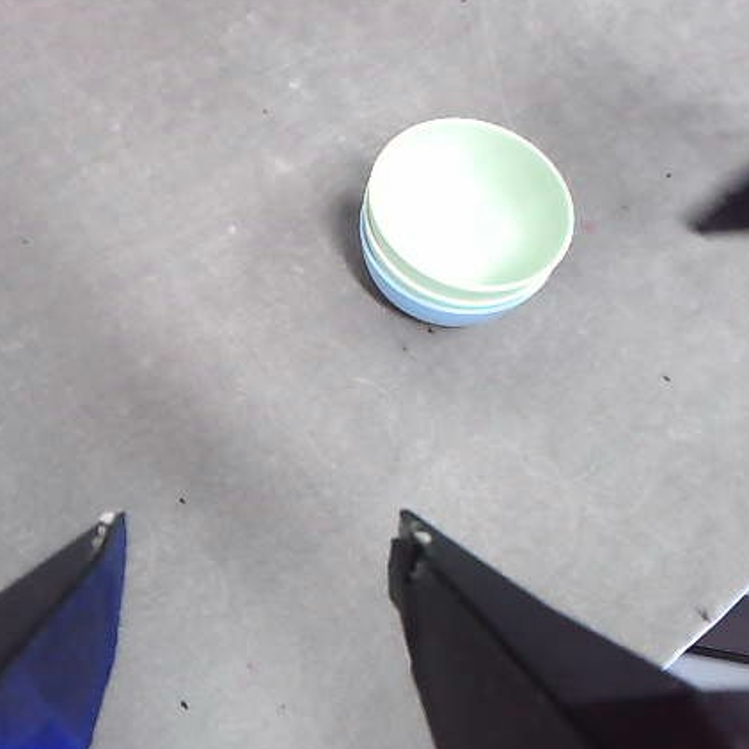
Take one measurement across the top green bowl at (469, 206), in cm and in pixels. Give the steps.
Physical size ~ 15.0 cm
Edges: (366, 207), (572, 207)
Apparent size = 572 - 366 = 206 px
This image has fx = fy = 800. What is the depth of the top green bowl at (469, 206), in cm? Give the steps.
Depth = focal length * physical size / apparent size = 800 * 15.0 / 206 = 58.3 cm
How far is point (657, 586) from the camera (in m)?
0.509
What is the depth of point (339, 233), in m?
0.624
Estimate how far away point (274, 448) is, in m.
0.543
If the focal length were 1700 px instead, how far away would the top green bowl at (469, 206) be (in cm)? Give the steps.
Depth = focal length * physical size / apparent size = 1700 * 15.0 / 206 = 123.8 cm
